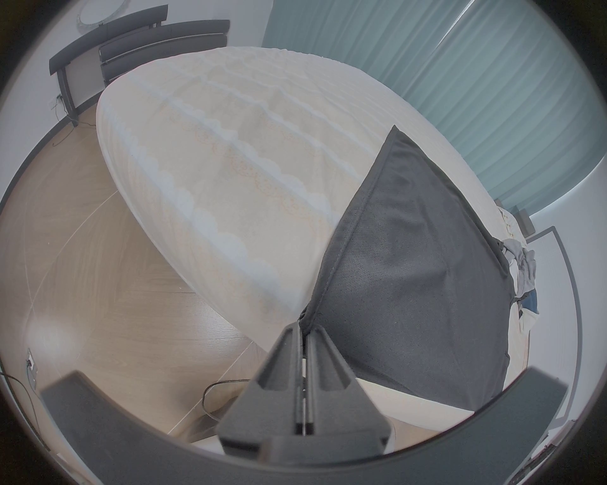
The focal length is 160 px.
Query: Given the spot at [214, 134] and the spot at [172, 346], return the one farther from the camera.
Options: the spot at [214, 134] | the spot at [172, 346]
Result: the spot at [172, 346]
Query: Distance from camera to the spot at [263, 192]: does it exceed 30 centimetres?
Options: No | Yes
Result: No
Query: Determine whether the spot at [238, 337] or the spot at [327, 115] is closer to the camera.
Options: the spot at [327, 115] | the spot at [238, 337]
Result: the spot at [327, 115]
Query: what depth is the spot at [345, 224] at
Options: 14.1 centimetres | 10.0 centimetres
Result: 14.1 centimetres
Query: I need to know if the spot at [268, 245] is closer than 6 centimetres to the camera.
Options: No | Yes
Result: No
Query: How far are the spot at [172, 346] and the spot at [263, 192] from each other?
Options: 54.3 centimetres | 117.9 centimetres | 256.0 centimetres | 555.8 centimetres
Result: 54.3 centimetres
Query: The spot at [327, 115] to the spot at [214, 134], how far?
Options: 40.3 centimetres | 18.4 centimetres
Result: 18.4 centimetres
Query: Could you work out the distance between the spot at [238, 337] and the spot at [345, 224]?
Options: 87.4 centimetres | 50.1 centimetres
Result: 50.1 centimetres
